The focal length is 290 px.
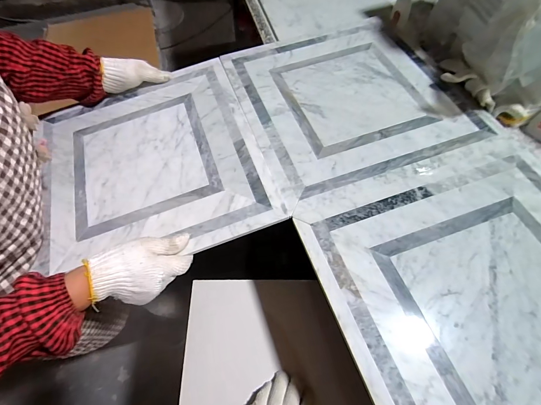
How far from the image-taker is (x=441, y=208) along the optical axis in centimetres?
44.0

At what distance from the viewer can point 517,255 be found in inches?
16.32

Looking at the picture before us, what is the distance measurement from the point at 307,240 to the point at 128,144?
0.37 m

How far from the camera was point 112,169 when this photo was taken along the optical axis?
1.601ft

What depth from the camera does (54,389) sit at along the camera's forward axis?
1.03 meters

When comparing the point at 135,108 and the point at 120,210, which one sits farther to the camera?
the point at 135,108

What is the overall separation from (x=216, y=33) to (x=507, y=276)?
2.34 metres

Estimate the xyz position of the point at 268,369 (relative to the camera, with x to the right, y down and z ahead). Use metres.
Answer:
(-0.006, 0.285, 0.505)

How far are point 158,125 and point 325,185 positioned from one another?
330mm

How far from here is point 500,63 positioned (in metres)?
0.48

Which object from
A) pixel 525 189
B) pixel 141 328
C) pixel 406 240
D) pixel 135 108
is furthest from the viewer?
pixel 141 328

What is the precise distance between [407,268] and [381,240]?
47 mm

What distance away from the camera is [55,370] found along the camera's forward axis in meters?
1.05

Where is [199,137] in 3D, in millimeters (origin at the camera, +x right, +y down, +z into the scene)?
(-129, -119, 510)

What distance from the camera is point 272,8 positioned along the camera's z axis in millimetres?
723

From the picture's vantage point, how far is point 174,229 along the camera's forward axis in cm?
43.3

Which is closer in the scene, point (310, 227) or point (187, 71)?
point (310, 227)

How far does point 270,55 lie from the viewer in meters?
0.61

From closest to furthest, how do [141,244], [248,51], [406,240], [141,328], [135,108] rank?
[141,244] → [406,240] → [135,108] → [248,51] → [141,328]

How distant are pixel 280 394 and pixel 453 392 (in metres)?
0.24

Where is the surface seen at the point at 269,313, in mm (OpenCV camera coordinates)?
(-4, 212, 558)

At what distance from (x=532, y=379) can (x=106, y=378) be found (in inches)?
48.00

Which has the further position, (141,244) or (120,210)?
(120,210)
